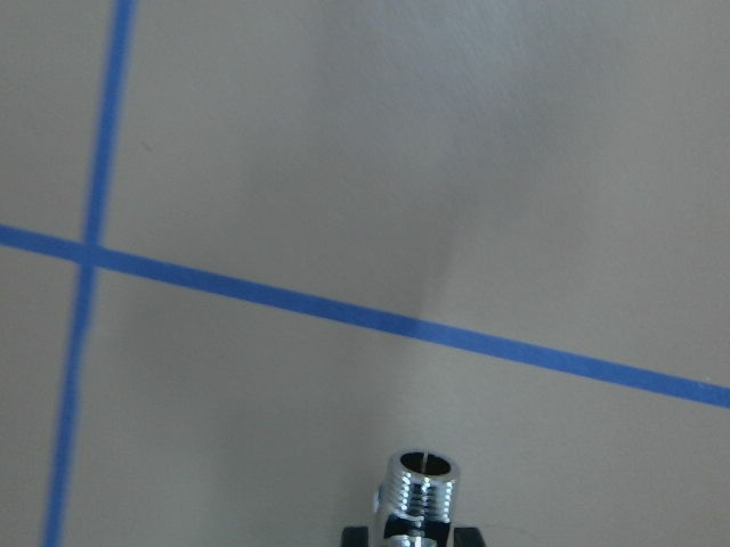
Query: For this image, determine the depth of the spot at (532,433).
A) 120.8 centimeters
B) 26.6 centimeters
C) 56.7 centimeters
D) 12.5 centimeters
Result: B
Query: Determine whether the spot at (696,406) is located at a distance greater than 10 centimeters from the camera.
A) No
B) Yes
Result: B
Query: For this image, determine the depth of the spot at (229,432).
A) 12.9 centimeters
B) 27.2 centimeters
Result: B
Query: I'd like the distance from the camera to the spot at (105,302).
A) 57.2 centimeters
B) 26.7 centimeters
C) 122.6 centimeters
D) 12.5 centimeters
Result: B
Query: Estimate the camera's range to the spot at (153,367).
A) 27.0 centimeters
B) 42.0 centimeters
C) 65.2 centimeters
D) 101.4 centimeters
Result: A
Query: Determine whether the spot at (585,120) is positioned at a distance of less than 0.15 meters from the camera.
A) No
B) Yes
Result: A
